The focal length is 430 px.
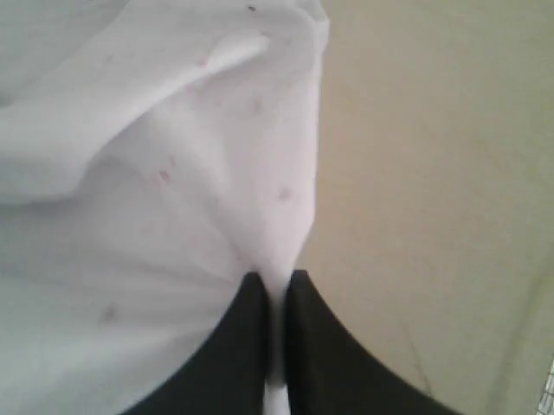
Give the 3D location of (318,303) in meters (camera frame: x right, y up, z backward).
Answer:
(0.010, -0.026, -0.096)

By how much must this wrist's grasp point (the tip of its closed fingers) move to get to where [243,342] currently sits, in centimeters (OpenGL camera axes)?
(-0.5, 0.3, 4.0)

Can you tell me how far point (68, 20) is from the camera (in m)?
0.17

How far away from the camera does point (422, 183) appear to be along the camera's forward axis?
0.586 ft

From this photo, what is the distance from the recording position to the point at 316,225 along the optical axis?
0.564 ft

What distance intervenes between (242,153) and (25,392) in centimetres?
11.3

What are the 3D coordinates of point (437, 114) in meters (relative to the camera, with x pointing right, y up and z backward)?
(0.069, 0.032, -0.183)

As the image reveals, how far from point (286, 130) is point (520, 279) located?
11.4cm

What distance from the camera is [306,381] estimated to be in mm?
67

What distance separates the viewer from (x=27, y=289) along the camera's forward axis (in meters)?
0.15

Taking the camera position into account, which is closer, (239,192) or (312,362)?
(312,362)

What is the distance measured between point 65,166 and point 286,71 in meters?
0.09

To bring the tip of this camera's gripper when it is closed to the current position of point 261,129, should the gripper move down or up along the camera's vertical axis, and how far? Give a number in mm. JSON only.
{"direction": "up", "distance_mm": 56}

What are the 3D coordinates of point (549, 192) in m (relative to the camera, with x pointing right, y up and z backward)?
(0.117, -0.001, -0.184)

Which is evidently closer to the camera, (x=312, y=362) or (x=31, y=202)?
(x=312, y=362)

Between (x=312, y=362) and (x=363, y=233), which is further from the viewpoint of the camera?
(x=363, y=233)

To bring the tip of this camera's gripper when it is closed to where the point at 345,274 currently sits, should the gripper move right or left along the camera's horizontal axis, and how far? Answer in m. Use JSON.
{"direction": "right", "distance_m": 0.029}

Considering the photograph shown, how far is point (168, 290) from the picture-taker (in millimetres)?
155

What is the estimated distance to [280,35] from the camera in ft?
0.56

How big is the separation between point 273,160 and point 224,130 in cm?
2.2

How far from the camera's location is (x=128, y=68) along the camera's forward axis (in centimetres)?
16.1

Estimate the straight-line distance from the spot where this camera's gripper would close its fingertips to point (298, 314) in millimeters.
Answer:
31

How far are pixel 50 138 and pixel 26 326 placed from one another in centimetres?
6.6

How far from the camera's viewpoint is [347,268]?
0.17 meters
